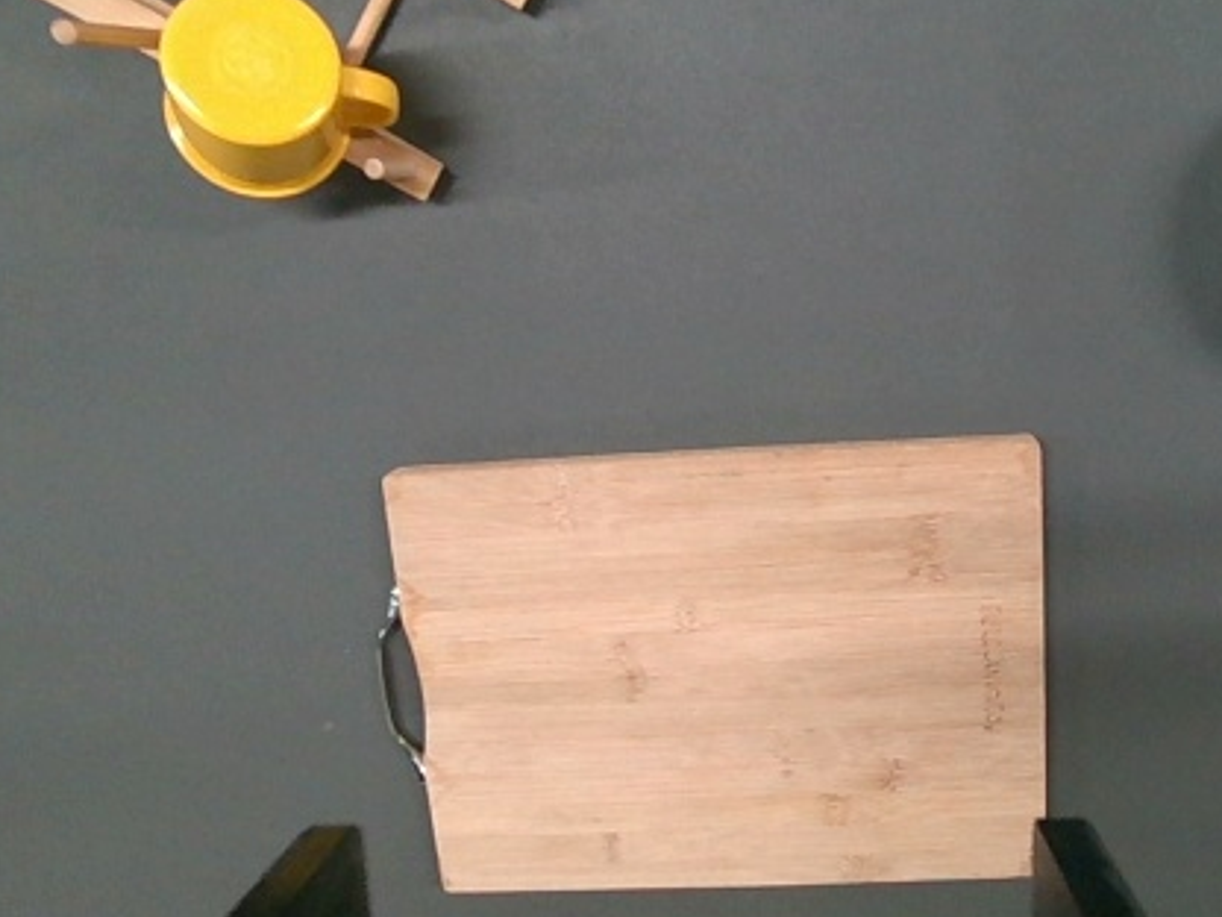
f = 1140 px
<question>Is the breadth of the wooden cutting board smaller than 50 cm?</question>
<answer>yep</answer>
<question>How far from the camera would you say the wooden cutting board is?</question>
<answer>roughly 59.3 cm</answer>
